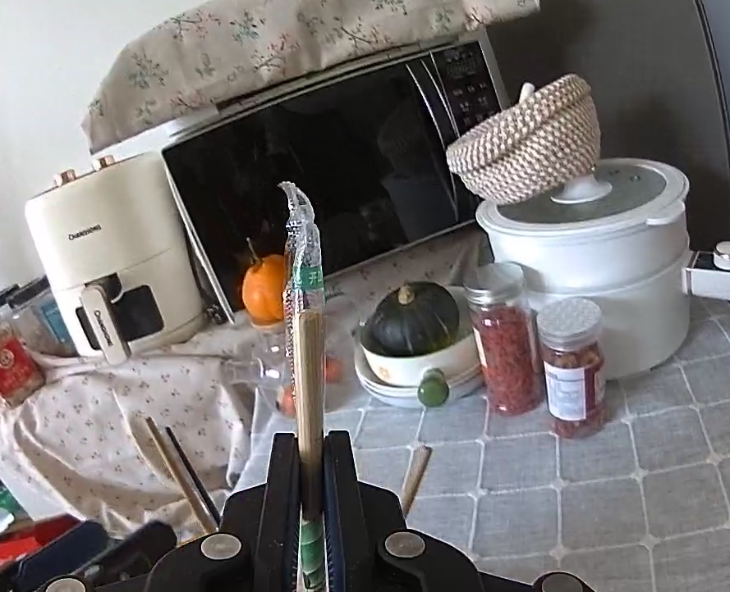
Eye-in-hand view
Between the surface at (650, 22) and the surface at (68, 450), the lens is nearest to the surface at (650, 22).
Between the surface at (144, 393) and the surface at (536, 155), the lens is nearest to the surface at (536, 155).
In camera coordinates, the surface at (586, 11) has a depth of 600 mm.
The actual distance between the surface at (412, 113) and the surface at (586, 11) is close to 318 mm.
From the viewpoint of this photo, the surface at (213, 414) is 690 mm away.
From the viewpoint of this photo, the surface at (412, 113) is 629 mm away.
